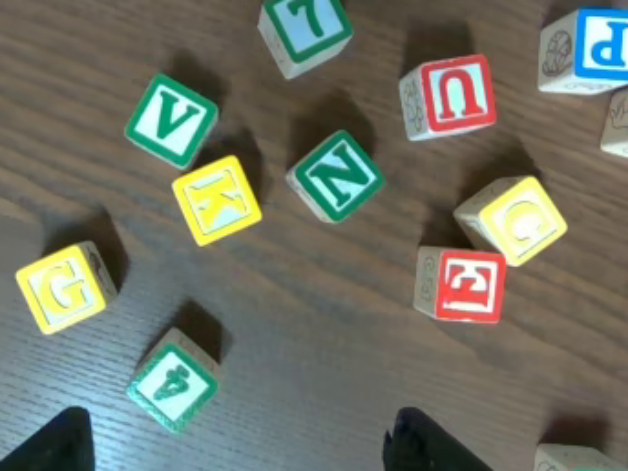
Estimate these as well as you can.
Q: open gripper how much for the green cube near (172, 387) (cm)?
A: 3.2 centimeters.
